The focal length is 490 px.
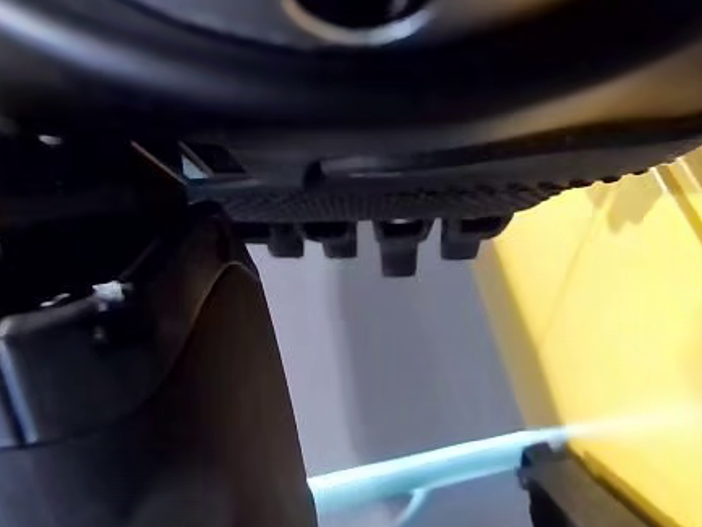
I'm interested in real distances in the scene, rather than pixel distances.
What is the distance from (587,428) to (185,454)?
0.204m

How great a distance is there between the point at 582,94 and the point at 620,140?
14 mm

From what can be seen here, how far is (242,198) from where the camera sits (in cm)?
8.2

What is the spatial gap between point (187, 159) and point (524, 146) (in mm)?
46

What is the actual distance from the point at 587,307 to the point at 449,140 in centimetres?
16.3

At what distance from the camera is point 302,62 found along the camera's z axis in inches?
2.20

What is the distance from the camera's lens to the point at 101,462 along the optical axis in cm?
4.9

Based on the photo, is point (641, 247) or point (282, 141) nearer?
point (282, 141)

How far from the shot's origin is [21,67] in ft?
0.180

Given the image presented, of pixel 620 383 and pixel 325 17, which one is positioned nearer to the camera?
pixel 325 17

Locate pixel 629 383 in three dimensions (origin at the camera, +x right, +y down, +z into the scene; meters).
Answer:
(0.099, 0.043, 0.179)

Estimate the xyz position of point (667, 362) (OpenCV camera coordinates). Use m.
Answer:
(0.101, 0.032, 0.162)

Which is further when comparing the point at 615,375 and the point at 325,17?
the point at 615,375

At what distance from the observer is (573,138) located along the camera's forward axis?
0.068m

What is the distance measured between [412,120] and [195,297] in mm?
34

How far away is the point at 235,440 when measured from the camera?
0.208 feet

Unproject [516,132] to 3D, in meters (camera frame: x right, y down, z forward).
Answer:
(0.021, -0.016, 0.064)

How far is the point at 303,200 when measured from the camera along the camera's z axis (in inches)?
3.27

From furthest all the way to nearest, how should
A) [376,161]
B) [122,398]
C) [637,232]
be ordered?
[637,232] → [376,161] → [122,398]

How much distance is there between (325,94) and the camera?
0.189 feet

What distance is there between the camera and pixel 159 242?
0.061 m

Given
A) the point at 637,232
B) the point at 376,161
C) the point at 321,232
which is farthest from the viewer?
the point at 637,232

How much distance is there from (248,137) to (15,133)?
3.2 cm
